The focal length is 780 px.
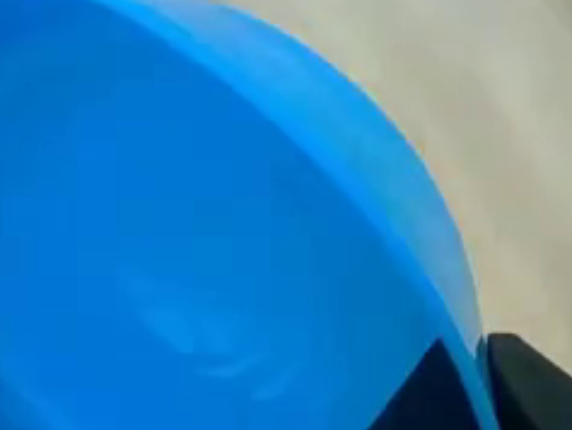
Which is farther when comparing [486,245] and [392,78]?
[392,78]

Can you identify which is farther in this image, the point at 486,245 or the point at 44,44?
the point at 486,245

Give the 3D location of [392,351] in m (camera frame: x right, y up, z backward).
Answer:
(0.017, -0.022, -0.126)

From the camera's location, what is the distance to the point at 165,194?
5.32 inches

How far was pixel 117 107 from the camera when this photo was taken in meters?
0.129

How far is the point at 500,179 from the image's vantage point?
32.3 centimetres

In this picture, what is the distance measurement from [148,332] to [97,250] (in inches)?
0.69

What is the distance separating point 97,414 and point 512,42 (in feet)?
0.784

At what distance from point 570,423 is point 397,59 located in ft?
0.986

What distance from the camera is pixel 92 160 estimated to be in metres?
0.136

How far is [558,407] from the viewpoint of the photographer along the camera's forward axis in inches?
3.07

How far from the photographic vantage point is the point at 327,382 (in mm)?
136

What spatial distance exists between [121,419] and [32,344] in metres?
0.021

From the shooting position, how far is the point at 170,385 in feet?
0.492

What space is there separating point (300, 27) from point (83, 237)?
27.2 centimetres

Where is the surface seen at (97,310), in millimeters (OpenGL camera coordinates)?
(-33, -17, -150)

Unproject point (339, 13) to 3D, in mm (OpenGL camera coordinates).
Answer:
(26, 96, -381)

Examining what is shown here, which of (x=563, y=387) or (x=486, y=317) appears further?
(x=486, y=317)

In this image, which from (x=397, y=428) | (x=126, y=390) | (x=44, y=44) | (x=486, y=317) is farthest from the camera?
(x=486, y=317)

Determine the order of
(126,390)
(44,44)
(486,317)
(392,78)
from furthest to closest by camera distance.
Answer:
(392,78), (486,317), (126,390), (44,44)

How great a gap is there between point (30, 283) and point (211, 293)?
1.35 inches

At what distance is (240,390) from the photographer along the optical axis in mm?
146

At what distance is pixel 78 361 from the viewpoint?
153mm
